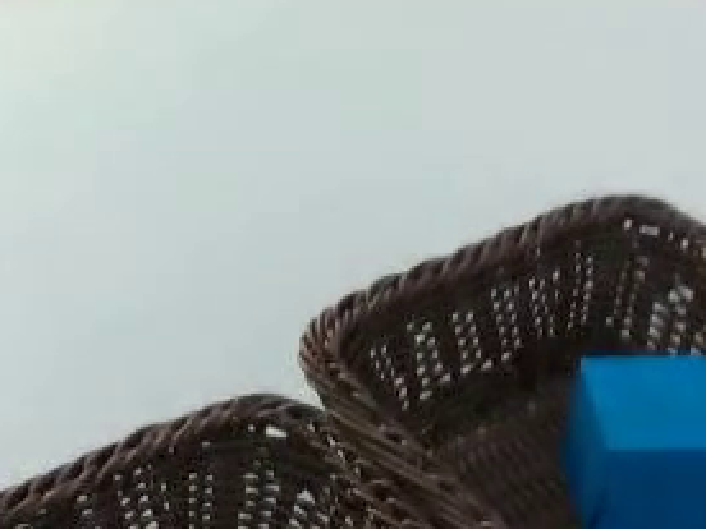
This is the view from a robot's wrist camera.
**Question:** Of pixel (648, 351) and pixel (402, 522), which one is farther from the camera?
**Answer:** pixel (648, 351)

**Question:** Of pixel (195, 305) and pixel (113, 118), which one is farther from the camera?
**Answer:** pixel (113, 118)

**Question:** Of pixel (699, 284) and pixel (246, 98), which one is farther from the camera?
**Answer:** pixel (246, 98)

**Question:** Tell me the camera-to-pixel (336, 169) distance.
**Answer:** about 80.0 centimeters

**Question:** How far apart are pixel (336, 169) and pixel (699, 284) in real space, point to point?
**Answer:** about 21.3 centimeters

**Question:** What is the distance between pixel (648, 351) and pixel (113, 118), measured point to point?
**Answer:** about 31.1 centimeters

